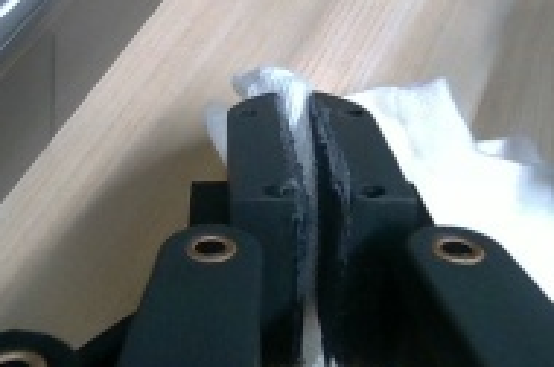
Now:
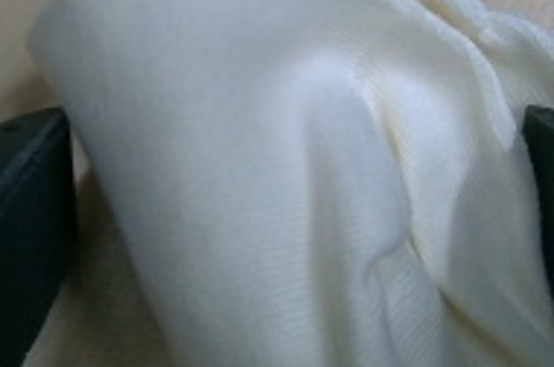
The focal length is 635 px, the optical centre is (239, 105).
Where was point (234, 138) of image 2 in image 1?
hidden
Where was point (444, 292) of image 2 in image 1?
hidden
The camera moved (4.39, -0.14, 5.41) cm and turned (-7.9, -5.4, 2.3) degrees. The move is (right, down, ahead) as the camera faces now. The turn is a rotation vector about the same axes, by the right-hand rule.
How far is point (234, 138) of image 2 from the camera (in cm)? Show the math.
In image 1: hidden, so can't triangulate
Depth ≈ 8.4 cm
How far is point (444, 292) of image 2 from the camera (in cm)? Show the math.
In image 1: hidden, so can't triangulate
Depth ≈ 9.0 cm
